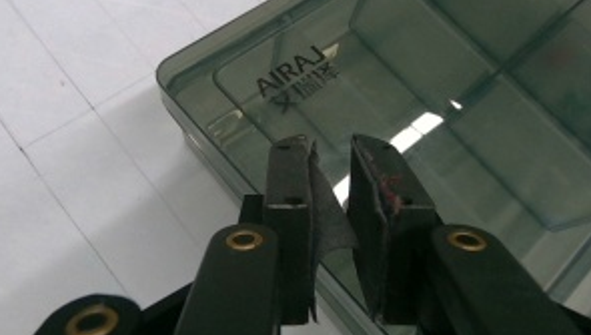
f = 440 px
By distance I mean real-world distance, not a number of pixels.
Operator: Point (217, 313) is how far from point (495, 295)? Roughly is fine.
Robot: approx 4 cm
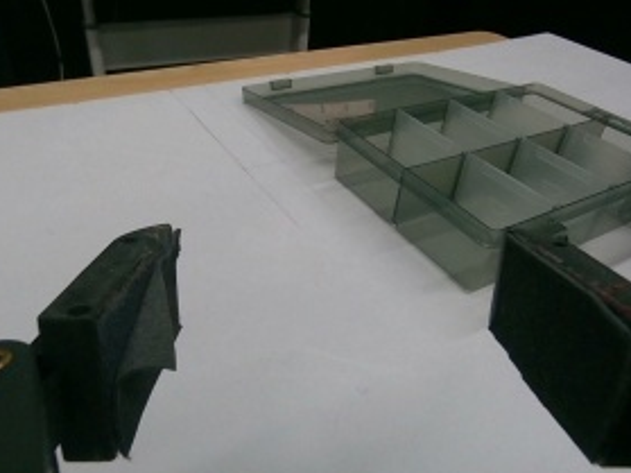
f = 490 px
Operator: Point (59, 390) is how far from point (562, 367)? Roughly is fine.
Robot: approx 8 cm
